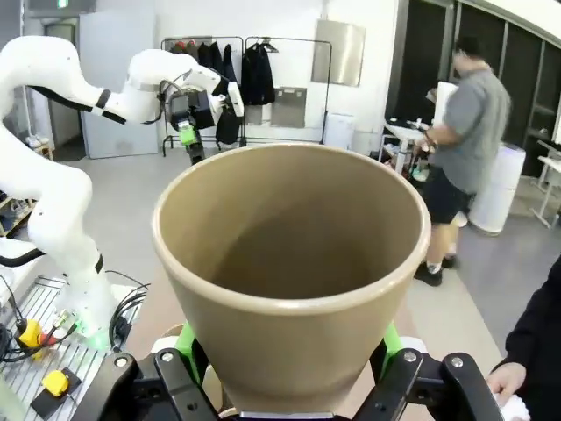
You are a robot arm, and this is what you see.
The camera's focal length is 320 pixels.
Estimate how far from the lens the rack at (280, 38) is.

3285 mm

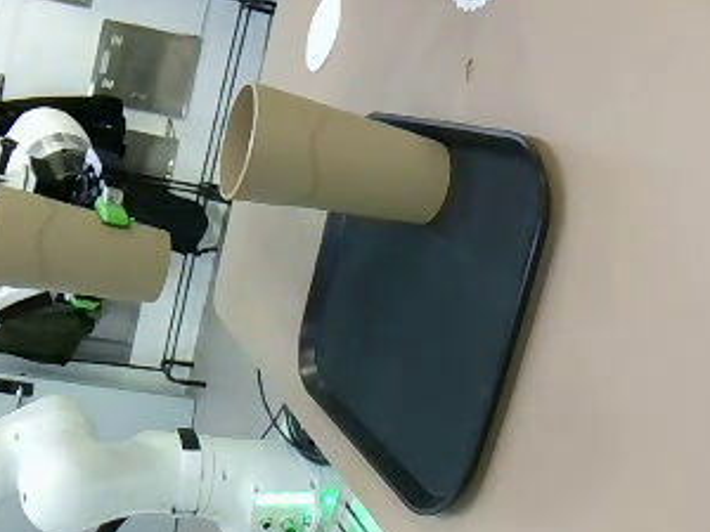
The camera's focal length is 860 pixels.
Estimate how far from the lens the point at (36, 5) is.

3937 mm

